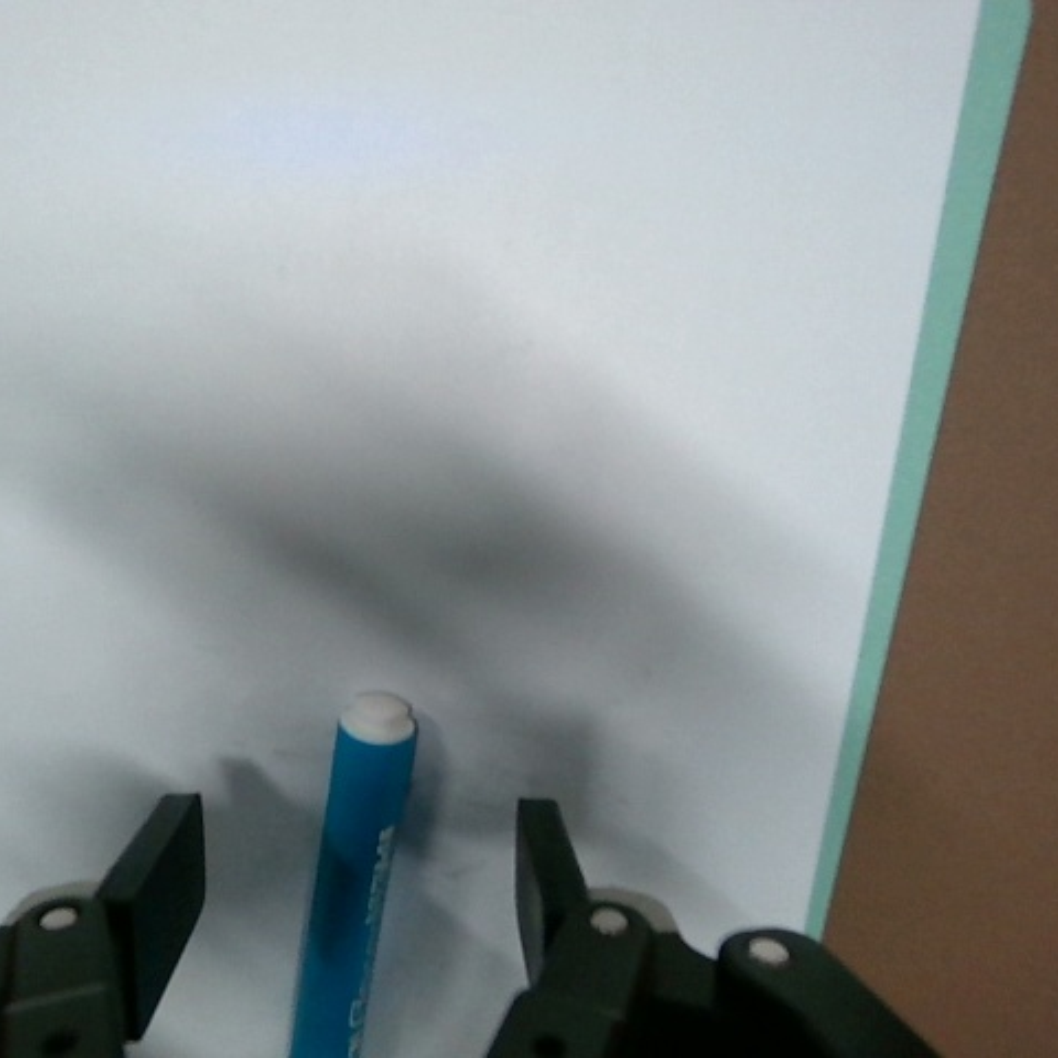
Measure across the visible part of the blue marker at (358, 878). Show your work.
Actual size ≈ 1.5 cm
Endpoints: (316, 872), (385, 883)
Size in the image = √((385 - 316)² + (883 - 872)²) = 70 px
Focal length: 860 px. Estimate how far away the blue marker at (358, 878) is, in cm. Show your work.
Distance = focal length × actual size / size in the image = 860 × 1.5 / 70 = 18.4 cm
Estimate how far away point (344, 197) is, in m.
0.163
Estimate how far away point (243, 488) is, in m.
0.173
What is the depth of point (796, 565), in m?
0.172
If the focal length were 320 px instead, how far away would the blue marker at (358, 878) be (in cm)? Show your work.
Distance = focal length × actual size / size in the image = 320 × 1.5 / 70 = 6.9 cm
